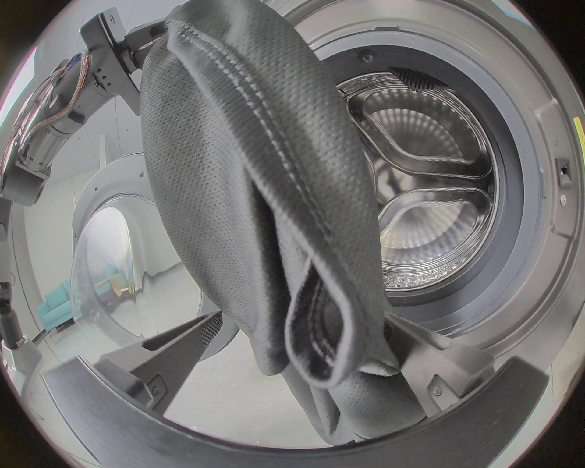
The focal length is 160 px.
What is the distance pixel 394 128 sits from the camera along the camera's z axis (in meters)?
0.301

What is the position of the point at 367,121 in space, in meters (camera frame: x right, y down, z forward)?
(0.194, -0.291, 0.336)

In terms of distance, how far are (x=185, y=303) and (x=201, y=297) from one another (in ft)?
0.144

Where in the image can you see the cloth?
[268, 201]

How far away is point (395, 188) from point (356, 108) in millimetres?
242

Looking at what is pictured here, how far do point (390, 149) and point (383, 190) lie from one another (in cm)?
10.5

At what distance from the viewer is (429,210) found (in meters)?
0.309

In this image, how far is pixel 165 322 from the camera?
0.241 meters

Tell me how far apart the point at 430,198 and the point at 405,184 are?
0.070 m

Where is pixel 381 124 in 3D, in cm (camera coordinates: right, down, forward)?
(22.1, -27.3, 31.8)

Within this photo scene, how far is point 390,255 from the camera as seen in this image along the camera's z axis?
1.319 feet

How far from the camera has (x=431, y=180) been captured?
0.280 metres

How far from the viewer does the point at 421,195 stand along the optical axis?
0.309 metres

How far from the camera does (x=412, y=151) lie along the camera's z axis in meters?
0.285

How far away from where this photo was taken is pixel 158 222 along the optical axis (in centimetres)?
22.1

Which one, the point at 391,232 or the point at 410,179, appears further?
the point at 391,232
